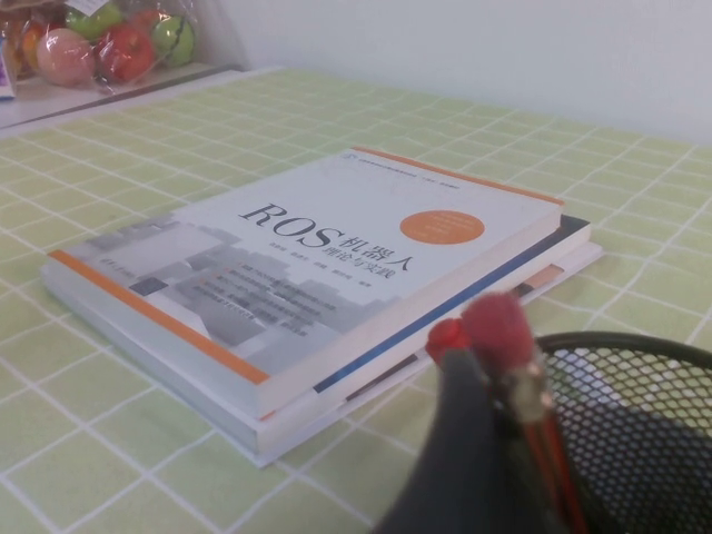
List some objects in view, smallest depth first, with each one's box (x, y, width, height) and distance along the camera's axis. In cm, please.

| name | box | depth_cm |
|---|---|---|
| white book | [46, 221, 555, 245] | 28.6 |
| white book | [46, 149, 516, 269] | 34.6 |
| plastic fruit bag | [23, 0, 175, 91] | 92.2 |

